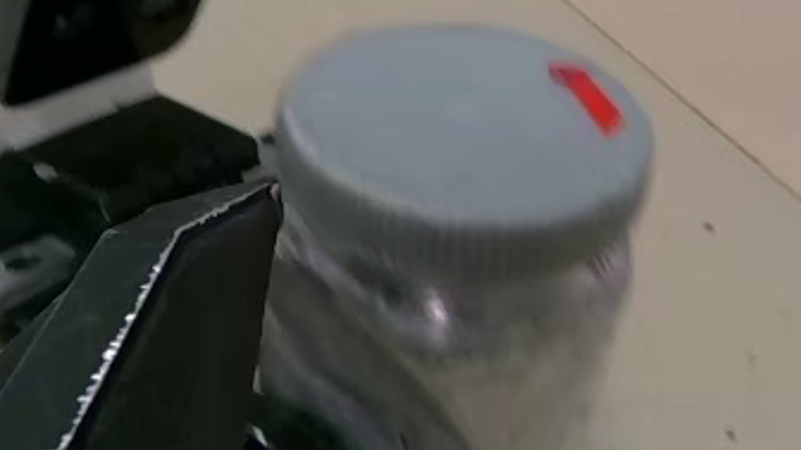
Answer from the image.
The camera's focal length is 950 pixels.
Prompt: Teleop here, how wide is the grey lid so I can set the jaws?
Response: 4.7 centimeters

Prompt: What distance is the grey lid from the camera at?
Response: 11.5 centimeters

